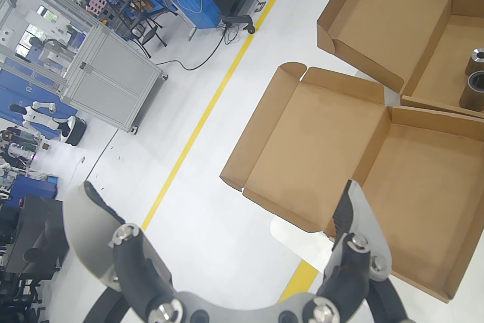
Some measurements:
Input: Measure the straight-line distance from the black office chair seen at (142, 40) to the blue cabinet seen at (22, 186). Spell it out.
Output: Two hundred eighty-four centimetres.
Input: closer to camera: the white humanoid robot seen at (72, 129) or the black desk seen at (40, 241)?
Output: The black desk.
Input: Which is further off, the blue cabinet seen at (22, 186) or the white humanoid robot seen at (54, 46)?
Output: The blue cabinet.
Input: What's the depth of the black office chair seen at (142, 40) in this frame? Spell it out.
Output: Three hundred six centimetres.
